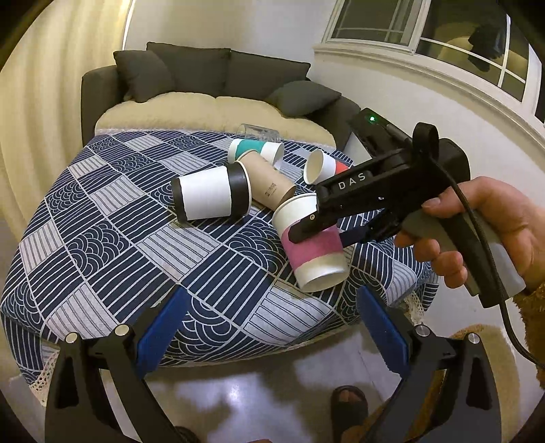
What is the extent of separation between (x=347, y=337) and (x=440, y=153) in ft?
2.190

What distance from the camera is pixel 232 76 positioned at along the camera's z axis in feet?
3.375

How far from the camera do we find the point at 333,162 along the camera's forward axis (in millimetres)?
384

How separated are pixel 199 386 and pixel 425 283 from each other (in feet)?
2.053

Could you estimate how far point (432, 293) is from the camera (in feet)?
1.274

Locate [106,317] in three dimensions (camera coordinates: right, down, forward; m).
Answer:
(-0.154, 0.081, 0.134)

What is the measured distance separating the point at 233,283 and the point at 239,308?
28mm

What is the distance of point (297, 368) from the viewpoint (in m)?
0.507

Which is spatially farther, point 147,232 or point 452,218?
point 147,232

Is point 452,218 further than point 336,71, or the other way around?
point 336,71

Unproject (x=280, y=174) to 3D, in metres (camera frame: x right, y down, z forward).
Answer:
(0.010, -0.078, 0.297)

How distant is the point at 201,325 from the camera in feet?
0.549

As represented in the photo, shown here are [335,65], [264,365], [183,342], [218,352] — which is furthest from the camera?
[335,65]

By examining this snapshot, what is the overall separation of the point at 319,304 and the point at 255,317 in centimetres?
7.4

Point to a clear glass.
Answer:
(258,131)

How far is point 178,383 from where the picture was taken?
38.8cm

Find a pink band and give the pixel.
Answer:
[311,247]

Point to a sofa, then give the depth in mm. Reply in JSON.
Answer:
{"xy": [211, 78], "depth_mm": 984}

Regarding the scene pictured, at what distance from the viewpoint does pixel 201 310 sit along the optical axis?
0.176 metres

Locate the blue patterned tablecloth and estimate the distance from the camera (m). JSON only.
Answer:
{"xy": [112, 238], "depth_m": 0.197}

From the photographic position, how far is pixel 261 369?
482 millimetres
